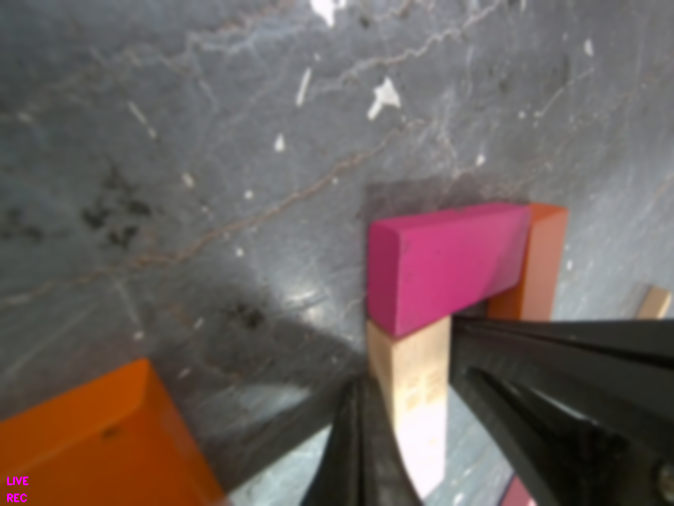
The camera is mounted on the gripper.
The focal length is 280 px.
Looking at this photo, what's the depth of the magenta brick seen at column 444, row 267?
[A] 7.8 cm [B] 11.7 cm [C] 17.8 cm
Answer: A
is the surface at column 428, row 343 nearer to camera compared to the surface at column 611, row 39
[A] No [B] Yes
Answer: B
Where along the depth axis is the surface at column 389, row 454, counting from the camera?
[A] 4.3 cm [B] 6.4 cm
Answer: B
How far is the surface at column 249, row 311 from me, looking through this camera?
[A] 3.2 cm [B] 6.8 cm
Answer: B
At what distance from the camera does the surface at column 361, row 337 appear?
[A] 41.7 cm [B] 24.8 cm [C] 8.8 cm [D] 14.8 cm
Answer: C
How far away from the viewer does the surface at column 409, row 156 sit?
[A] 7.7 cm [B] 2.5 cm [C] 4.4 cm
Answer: A
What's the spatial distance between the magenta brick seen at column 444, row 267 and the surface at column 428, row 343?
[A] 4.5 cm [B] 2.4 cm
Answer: B
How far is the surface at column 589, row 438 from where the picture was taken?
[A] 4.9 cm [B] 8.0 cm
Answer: B
